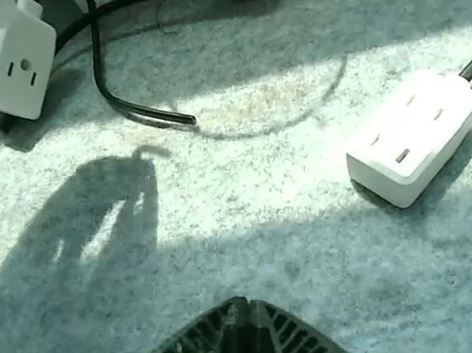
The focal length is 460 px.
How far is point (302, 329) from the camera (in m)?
0.108
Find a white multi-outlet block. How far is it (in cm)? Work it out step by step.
Pixel: (414, 133)
Opposite edges: (368, 189), (460, 77)
Size in the image = √((460 - 368)² + (189 - 77)²) = 145 px
Real size ≈ 5.7 cm
Depth = focal length · real size / size in the image = 460 · 5.7 / 145 = 18.1 cm
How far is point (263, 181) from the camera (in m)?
0.195
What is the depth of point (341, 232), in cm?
17.6
